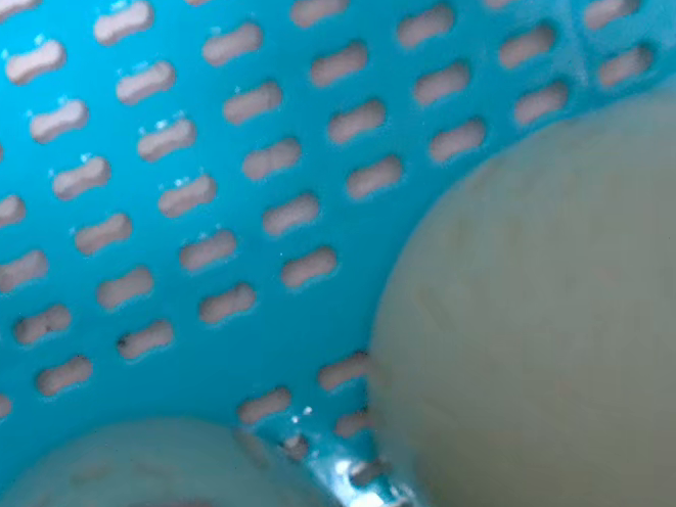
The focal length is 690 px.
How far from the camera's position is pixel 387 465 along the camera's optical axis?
12.6cm

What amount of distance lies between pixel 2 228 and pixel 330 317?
0.061 m

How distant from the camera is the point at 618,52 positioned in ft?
0.473

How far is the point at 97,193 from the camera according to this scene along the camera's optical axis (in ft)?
0.386

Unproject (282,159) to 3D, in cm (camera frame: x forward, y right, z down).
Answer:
(12.7, -1.1, -1.5)

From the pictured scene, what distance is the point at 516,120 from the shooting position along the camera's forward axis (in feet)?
0.456

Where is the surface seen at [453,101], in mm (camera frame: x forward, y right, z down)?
(136, 18, -24)

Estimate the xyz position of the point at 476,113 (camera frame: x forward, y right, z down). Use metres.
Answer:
(0.137, 0.022, -0.022)

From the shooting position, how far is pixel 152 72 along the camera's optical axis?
0.121 meters

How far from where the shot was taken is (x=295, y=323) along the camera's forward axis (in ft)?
0.418

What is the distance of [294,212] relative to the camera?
0.422ft

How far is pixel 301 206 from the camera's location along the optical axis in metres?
0.129

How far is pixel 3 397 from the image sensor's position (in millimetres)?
113
